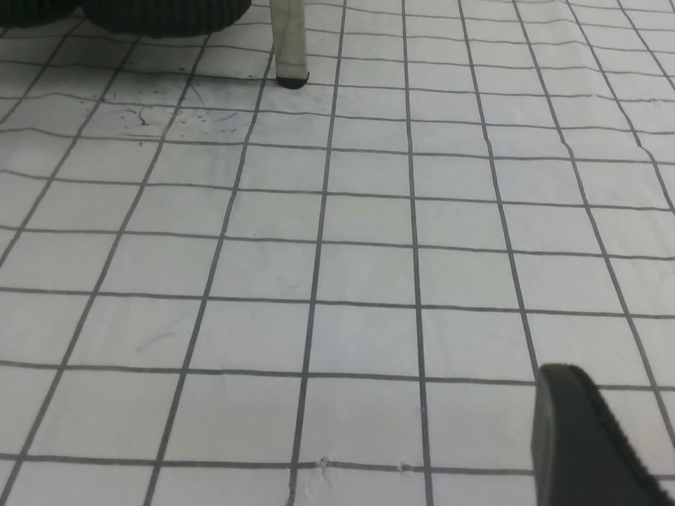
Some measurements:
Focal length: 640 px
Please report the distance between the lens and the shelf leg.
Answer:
Roughly 40.0 centimeters.
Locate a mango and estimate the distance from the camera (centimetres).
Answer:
Not in view.
